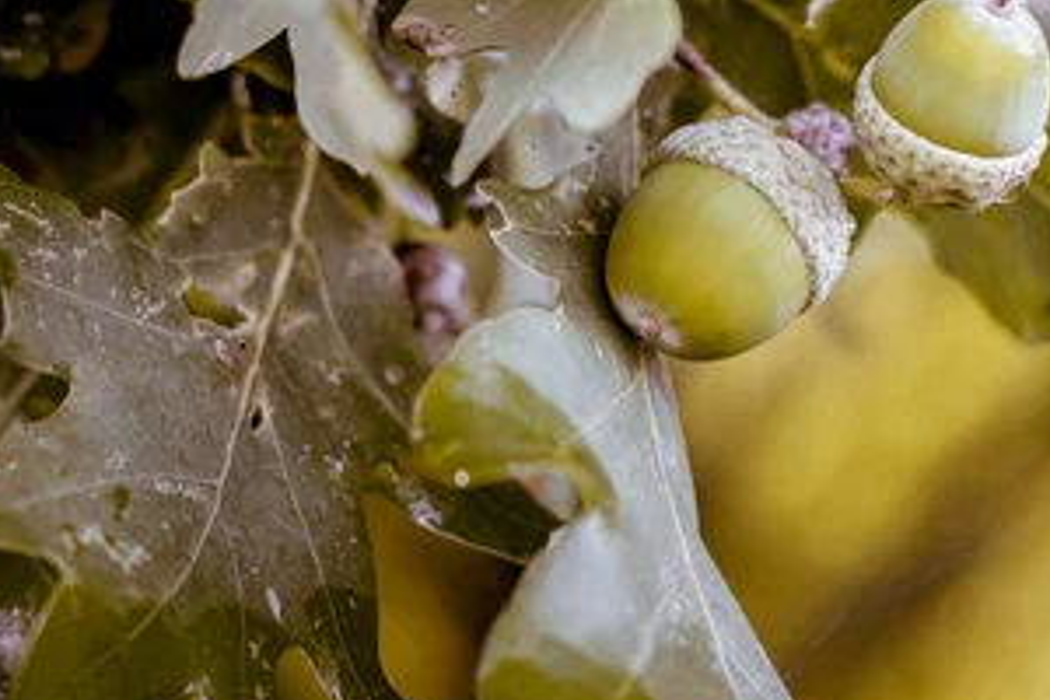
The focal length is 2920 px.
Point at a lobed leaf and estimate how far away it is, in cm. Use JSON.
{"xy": [194, 442], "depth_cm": 25.5}
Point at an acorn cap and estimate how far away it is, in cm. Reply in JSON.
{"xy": [778, 187], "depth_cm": 25.1}
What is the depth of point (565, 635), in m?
0.224
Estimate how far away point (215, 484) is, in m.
0.253
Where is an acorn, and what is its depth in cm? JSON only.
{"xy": [726, 239], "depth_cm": 24.5}
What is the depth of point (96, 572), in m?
0.239
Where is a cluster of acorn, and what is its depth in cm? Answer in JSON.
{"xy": [915, 92], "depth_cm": 25.1}
